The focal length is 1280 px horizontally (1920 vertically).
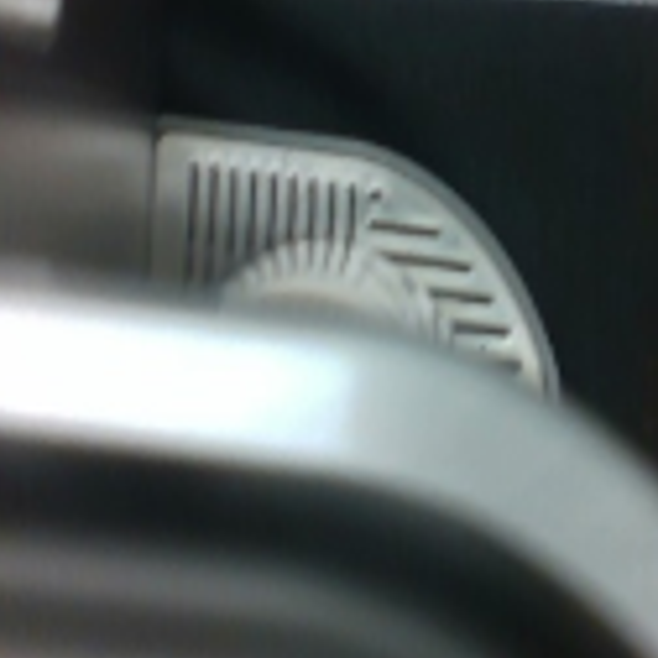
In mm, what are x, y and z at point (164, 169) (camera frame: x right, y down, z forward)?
(-47, -31, 373)

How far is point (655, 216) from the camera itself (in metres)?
0.388

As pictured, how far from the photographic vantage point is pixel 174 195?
1.223 feet

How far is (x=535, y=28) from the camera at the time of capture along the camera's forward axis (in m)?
0.387

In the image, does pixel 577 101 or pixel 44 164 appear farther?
pixel 577 101

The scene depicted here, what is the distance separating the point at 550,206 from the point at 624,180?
0.91 inches

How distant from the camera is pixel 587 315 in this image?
0.390 m

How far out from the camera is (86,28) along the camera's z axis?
28.4cm

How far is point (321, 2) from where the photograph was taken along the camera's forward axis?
0.388 meters

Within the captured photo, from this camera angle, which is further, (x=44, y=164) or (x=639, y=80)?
(x=639, y=80)

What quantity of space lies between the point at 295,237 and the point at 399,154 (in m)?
0.040

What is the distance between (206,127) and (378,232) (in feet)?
0.180

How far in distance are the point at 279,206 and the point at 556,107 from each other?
0.289 ft

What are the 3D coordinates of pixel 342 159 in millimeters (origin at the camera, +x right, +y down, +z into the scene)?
(4, -33, 370)

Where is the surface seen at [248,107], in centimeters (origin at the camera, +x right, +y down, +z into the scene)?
(-2.4, -4.5, 38.7)

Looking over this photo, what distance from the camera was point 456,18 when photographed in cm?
38.7

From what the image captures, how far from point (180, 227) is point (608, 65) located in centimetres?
13.3

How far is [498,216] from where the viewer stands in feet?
1.278

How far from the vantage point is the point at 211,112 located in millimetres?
386

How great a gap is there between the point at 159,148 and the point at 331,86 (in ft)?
0.176
